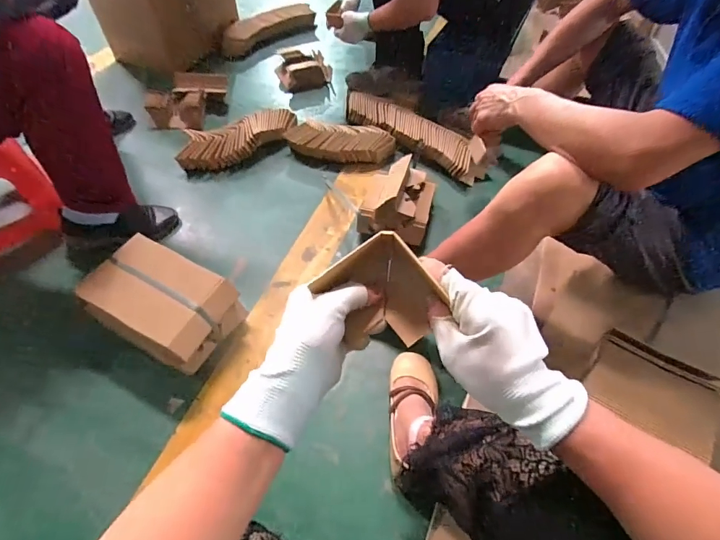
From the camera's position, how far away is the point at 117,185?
0.89 meters

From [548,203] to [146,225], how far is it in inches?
34.13

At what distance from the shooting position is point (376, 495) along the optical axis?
27.35 inches

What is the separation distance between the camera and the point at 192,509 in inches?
9.71

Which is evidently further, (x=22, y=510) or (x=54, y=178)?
(x=54, y=178)

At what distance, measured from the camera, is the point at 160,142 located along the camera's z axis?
4.138ft

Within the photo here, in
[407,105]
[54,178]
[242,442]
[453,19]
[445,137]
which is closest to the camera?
[242,442]

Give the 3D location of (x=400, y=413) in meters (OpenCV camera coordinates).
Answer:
(0.070, 0.250, 0.706)

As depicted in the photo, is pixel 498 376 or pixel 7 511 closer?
pixel 498 376

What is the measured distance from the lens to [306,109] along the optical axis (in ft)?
4.57

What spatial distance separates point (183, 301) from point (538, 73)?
3.001ft

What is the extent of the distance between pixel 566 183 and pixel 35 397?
0.94 metres

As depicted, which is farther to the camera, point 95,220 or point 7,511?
point 95,220

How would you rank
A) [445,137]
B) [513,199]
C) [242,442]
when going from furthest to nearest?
[445,137] → [513,199] → [242,442]

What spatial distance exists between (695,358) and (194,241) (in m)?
1.23

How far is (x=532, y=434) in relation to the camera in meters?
0.29

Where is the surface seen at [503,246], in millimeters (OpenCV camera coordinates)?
(228, -37, 639)

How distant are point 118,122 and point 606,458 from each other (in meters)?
1.46

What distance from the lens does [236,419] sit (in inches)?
11.13

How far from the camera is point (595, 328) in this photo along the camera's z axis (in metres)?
0.77

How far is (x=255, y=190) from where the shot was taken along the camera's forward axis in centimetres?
115.3

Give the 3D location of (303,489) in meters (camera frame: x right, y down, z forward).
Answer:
(-0.095, 0.375, 0.701)

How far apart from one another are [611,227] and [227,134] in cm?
98.9
